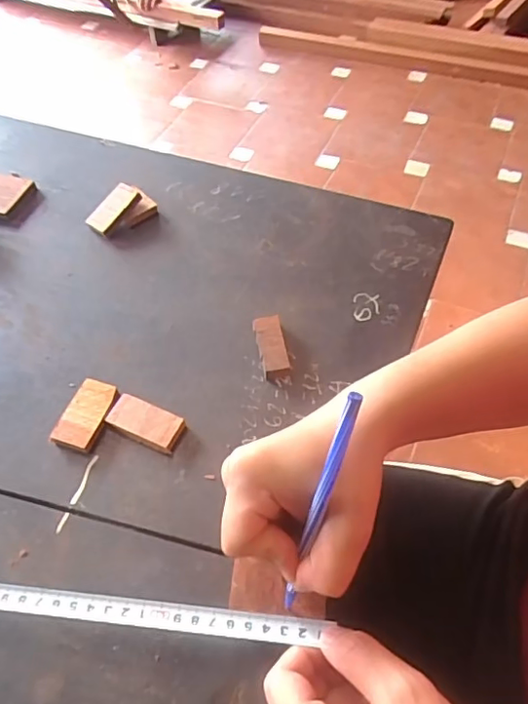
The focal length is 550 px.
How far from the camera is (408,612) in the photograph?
45.0 centimetres

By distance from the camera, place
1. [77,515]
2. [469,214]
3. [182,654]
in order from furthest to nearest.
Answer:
[469,214] > [77,515] > [182,654]

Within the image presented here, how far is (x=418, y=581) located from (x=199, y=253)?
13.73 inches

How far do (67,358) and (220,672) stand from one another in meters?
0.265

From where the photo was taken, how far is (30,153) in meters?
0.633

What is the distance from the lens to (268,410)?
0.424m

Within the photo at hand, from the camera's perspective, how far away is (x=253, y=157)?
6.914ft

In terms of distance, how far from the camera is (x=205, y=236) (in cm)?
53.7

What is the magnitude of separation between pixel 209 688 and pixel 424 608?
20.8cm

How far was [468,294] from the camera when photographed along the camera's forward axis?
1.606m

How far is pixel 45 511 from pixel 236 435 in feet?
0.466

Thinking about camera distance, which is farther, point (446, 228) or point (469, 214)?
point (469, 214)

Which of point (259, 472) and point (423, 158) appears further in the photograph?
point (423, 158)

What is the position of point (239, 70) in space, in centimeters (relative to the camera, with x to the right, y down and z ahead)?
(-11.1, -125.7, 248.2)

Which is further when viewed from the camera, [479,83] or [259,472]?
[479,83]

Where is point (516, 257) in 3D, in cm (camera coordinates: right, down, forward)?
(76.6, -28.5, 168.2)

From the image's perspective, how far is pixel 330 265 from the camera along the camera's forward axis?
20.09 inches

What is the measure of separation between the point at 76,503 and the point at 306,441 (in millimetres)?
186

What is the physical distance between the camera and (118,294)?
500 mm

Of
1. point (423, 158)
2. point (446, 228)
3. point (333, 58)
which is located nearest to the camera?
point (446, 228)

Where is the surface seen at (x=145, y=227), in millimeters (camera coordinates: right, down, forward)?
(-118, -123, 551)

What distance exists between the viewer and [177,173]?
23.52 inches

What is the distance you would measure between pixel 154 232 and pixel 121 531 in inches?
11.69
